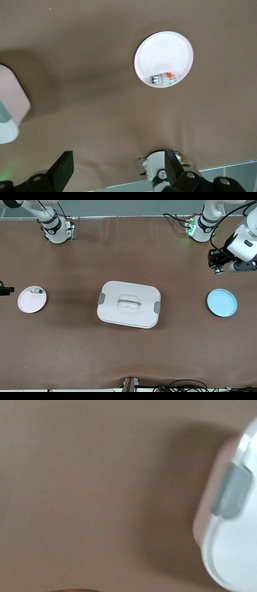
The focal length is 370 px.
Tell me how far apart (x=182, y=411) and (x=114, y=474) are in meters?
0.142

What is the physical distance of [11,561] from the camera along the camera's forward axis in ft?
1.963

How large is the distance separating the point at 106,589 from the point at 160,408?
307mm

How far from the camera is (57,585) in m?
0.611

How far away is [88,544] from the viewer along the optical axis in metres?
0.611

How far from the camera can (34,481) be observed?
1.941ft

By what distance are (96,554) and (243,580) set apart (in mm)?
242

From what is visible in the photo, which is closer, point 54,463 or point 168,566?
point 54,463

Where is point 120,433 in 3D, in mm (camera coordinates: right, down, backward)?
(-14, -96, -601)

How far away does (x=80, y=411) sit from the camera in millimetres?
591

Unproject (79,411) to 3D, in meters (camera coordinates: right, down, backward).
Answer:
(-0.077, -0.130, -0.590)

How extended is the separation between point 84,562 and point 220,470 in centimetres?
26.0

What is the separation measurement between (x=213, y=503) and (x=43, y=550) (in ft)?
0.950

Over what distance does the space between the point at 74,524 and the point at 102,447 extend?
13.1 centimetres

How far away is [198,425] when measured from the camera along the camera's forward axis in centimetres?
61.4

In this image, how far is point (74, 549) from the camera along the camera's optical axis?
60.9 cm

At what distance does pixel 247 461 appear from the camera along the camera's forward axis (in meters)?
0.468

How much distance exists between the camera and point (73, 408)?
589 millimetres

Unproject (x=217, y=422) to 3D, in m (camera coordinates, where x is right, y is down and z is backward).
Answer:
(0.138, -0.113, -0.617)
